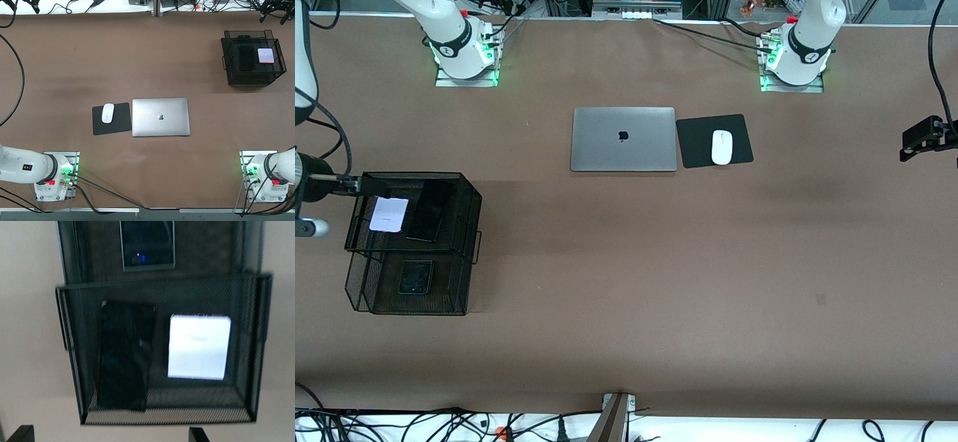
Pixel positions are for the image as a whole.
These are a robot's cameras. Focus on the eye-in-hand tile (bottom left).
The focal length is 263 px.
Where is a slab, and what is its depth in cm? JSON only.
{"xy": [124, 354], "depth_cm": 35.5}
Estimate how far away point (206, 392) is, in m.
0.434
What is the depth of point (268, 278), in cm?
29.5
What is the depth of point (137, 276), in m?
0.449
